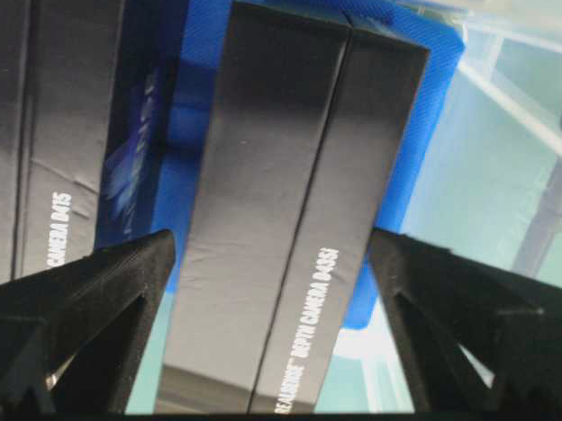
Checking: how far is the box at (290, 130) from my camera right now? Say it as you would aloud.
Sixteen centimetres.

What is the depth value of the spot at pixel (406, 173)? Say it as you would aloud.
Twenty-four centimetres.

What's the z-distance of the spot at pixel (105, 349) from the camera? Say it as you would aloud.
Twelve centimetres.

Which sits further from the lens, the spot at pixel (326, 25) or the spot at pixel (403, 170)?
The spot at pixel (403, 170).

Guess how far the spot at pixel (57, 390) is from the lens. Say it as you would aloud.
Twelve centimetres.

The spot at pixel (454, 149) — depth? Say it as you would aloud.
Twenty-one centimetres.

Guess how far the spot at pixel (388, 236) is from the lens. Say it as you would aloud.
Fourteen centimetres.

